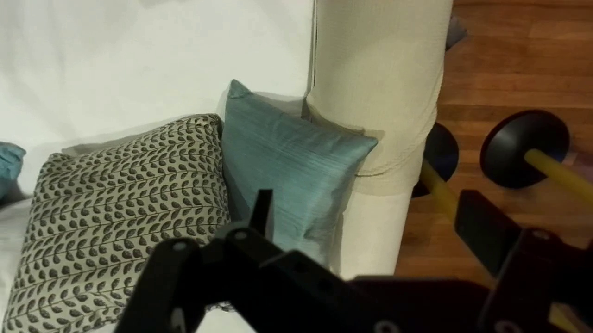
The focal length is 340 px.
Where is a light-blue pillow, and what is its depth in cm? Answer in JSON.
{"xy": [297, 158], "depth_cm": 66.9}
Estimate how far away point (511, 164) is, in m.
1.38
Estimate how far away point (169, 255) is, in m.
0.10
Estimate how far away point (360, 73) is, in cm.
65.2
